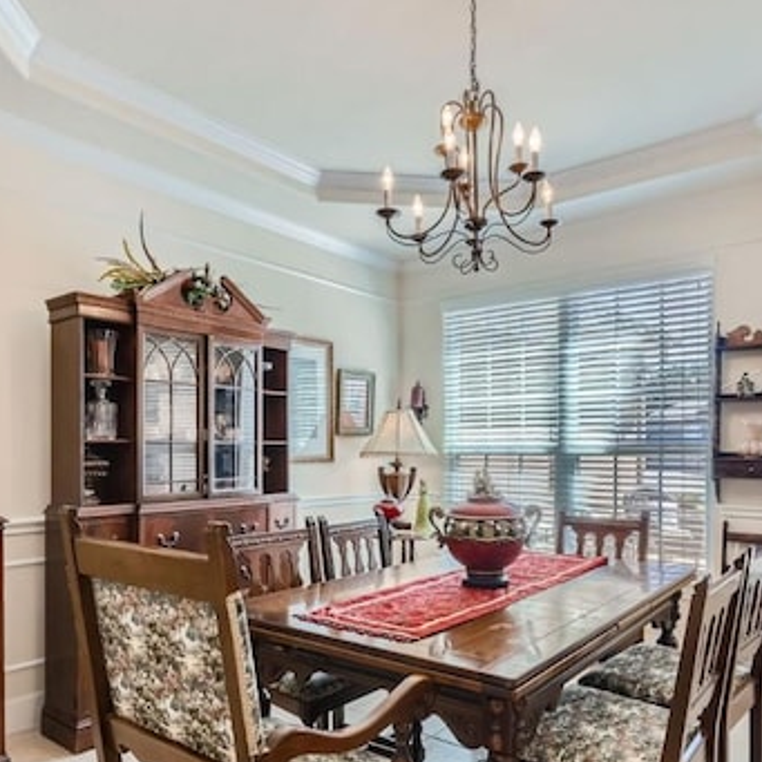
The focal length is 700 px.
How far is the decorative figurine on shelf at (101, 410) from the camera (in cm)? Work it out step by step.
Edges: (101, 380), (101, 441)
True size: about 28.2 cm
Apparent size = 441 - 380 = 61 px
Depth = focal length * true size / apparent size = 700 * 28.2 / 61 = 323.6 cm
